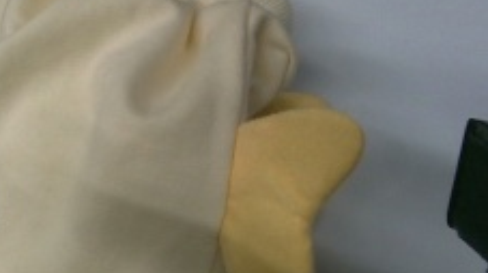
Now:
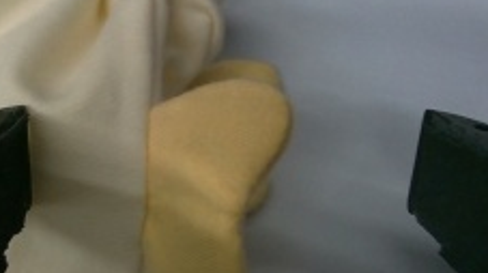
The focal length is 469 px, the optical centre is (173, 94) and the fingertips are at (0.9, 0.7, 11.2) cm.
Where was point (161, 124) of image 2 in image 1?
[248, 139]
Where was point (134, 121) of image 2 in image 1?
[224, 134]
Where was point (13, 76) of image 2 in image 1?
[124, 88]
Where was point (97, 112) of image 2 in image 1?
[194, 124]
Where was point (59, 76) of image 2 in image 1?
[160, 92]
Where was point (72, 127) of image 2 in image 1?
[169, 136]
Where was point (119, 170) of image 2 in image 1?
[206, 175]
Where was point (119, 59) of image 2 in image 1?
[217, 82]
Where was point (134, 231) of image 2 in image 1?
[213, 227]
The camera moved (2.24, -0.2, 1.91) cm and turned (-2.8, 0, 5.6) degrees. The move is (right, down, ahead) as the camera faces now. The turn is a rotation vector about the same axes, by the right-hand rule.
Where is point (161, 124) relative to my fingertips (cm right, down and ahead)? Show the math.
Same point in image 1: (248, 139)
Lens distortion: small
Corrected for the turn = (248, 139) rotated by (2.8, 0, -5.6) degrees = (251, 108)
Parallax in x = 251 - 161 = 90 px
Pixels from centre = 251 - 173 = 78 px
Depth = (focal length * move right - pixels from centre * move ahead) / parallax = (469 * 2.24 - 78 * 1.91) / 90 = (1050.56 - 148.98) / 90 = 901.58 / 90 = 10.0 cm
Right of the camera = (x - centre x) * depth / focal length = (161 - 173) * 10.0 / 469 = -0.3 cm
Down from the camera = (y - centre y) * depth / focal length = (124 - 94) * 10.0 / 469 = 0.6 cm
From the fingertips = (right, down, depth) - fingertips = (-0.3, 0.6, 10.0) - (0.9, 0.7, 11.2) = (-1.2, -0.1, -1.2) cm
If I closed now, would that point be between the fingertips? yes
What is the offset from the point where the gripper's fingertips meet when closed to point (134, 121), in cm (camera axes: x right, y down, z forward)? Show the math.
Same point in image 1: (224, 134)
Lens distortion: small
Corrected for the turn = (224, 134) rotated by (2.8, 0, -5.6) degrees = (226, 106)
Parallax in x = 226 - 134 = 92 px
Pixels from centre = 226 - 173 = 53 px
Depth = (focal length * move right - pixels from centre * move ahead) / parallax = (469 * 2.24 - 53 * 1.91) / 92 = (1050.56 - 101.23) / 92 = 949.33 / 92 = 10.3 cm
Right of the camera = (x - centre x) * depth / focal length = (134 - 173) * 10.3 / 469 = -0.9 cm
Down from the camera = (y - centre y) * depth / focal length = (121 - 94) * 10.3 / 469 = 0.6 cm
From the fingertips = (right, down, depth) - fingertips = (-0.9, 0.6, 10.3) - (0.9, 0.7, 11.2) = (-1.8, -0.1, -0.9) cm
If I closed now, would that point be between the fingertips? yes
